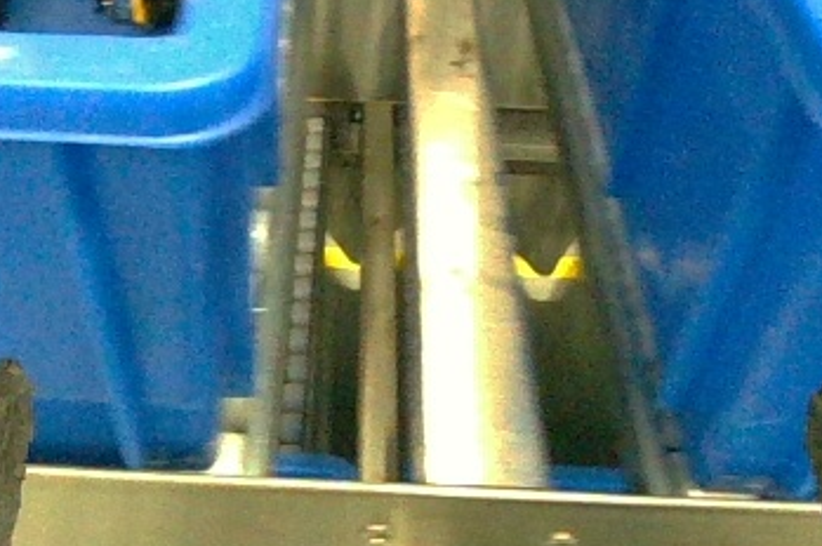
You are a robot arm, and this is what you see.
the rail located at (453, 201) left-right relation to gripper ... right
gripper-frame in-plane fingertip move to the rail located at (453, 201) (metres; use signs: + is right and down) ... (0.038, 0.105)
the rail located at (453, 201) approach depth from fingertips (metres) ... 0.218
